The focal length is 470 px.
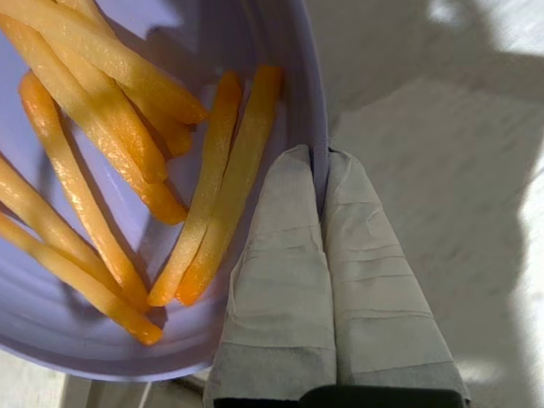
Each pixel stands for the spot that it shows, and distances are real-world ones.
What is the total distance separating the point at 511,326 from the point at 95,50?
0.178m

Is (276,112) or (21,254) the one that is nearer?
(276,112)

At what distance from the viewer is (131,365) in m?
0.180

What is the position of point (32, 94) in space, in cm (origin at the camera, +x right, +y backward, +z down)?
(-8.6, -16.3, -3.9)

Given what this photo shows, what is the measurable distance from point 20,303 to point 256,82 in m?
0.140

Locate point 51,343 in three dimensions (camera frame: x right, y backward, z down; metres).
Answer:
(-0.091, -0.191, 0.058)

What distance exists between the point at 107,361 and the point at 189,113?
0.345 feet

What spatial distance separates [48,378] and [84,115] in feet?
0.493

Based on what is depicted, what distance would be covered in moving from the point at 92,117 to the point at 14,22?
3.9cm

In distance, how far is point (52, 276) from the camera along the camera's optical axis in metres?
0.194

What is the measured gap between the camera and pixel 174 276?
0.165 meters

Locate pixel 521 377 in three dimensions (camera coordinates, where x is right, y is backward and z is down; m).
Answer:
(0.097, -0.180, 0.067)

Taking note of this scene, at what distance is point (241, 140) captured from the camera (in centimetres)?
14.0

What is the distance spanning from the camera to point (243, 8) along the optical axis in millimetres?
137

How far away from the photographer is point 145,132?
15.7cm

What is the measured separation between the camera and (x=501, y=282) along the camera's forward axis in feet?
0.544

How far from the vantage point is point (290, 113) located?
13.5cm

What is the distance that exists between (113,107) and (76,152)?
0.103 feet

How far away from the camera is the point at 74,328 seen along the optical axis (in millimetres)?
193
